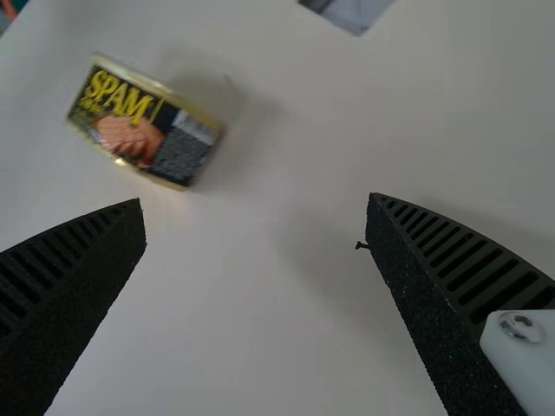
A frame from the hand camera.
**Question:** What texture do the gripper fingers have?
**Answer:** They have a row of ridges with deep slots between them, and a rough, grainy inner face.

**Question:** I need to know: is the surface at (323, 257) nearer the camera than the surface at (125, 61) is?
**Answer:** yep

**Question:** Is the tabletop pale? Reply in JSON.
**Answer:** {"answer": "yes"}

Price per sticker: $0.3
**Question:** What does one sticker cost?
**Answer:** One sticker costs $0.3.

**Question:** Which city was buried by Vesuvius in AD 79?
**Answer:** Pompeii was buried by the eruption of Mount Vesuvius in AD 79.

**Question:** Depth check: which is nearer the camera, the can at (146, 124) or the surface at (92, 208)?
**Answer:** the can at (146, 124)

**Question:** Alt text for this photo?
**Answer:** A robot gripper's two black fingers reach over a white surface with a tin of Spam on it.

